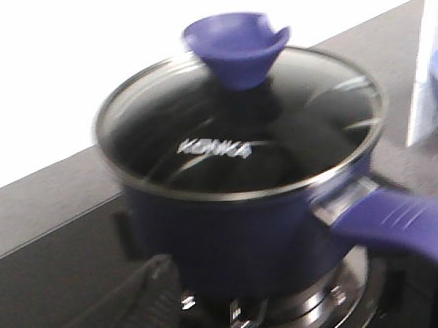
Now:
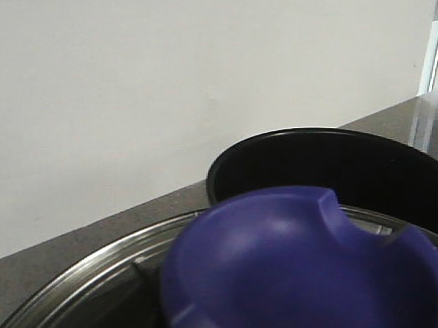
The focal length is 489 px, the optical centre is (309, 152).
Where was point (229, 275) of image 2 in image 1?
moved
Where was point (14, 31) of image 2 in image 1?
out of view
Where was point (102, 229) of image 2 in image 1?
[81, 161]
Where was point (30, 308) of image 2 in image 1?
moved
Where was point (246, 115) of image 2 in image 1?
hidden
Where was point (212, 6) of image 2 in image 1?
out of view
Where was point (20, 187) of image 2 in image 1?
out of view
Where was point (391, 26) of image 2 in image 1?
out of view
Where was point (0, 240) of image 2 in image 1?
out of view
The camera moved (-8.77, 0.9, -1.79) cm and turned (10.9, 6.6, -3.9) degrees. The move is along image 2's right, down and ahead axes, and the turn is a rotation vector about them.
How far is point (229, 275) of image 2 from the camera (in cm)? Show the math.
Same point in image 1: it moved, so can't triangulate
Estimated depth ~ 11.0 cm
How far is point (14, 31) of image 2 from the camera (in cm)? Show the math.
Same point in image 1: out of view, so can't triangulate
Estimated depth ~ 37.3 cm
